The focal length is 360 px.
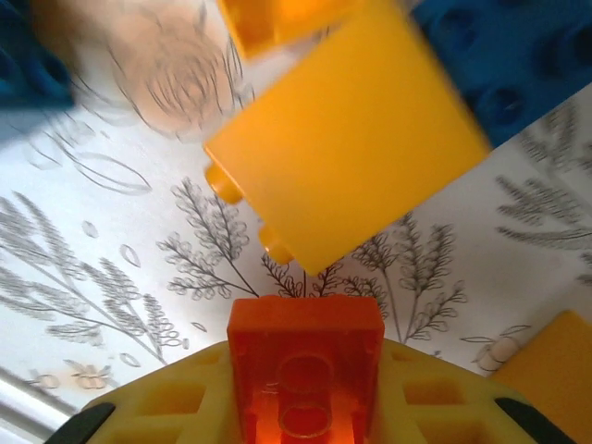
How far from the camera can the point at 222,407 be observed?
0.062 meters

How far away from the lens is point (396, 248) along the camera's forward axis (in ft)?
0.326

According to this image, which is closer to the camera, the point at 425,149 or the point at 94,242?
the point at 425,149

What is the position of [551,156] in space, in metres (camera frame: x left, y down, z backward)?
(-0.064, -0.016, -0.090)

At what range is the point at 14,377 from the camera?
119mm

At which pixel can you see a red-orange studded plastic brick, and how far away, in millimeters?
(305, 371), 72 millimeters

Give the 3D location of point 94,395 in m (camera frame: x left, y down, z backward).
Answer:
(0.068, 0.058, -0.120)

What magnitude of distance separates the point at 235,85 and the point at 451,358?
0.328ft

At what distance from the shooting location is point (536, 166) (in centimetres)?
9.1

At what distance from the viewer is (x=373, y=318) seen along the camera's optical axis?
2.77 inches

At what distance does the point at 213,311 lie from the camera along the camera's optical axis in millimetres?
108

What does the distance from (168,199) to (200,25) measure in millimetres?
44

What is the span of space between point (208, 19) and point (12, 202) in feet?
0.242

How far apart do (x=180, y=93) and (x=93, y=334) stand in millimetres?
79

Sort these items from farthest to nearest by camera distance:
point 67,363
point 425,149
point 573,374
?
1. point 67,363
2. point 573,374
3. point 425,149

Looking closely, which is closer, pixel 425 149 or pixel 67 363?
pixel 425 149

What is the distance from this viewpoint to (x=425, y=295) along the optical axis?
10.3 centimetres

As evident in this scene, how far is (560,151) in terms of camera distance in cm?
9.0
